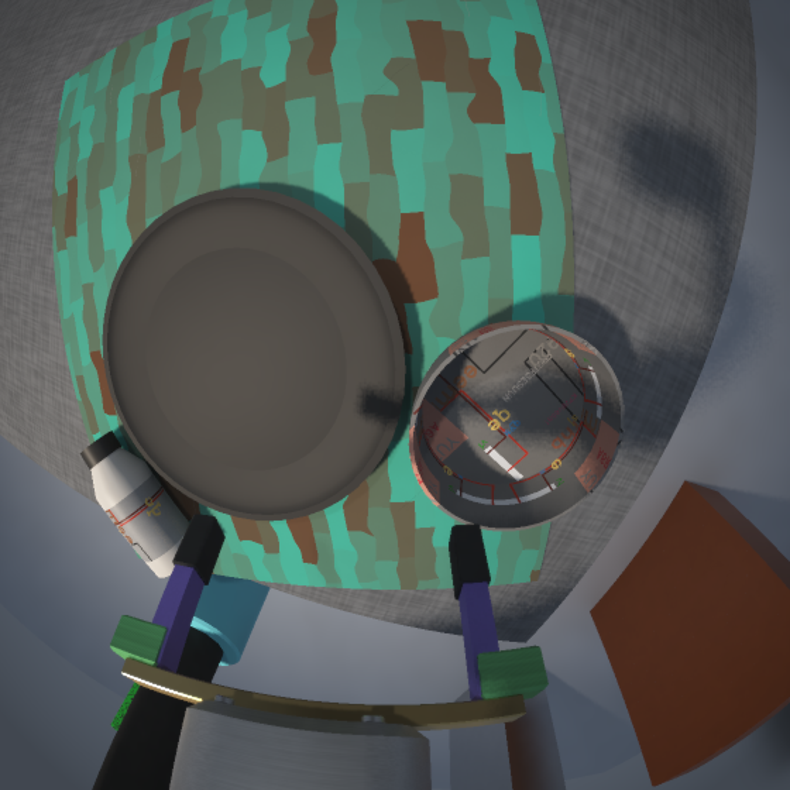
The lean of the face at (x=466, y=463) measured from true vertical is 90°.
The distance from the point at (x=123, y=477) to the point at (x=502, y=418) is 9.2 inches.
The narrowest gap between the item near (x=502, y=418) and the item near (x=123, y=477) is 6.7 inches.
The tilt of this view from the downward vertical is 19°.
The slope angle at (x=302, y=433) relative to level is 0°.
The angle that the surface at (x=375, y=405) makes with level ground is 23°.
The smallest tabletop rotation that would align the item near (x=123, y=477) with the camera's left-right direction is 62°.
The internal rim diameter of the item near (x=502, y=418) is 3.8 inches.
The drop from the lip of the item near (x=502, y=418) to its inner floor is 1.4 inches.
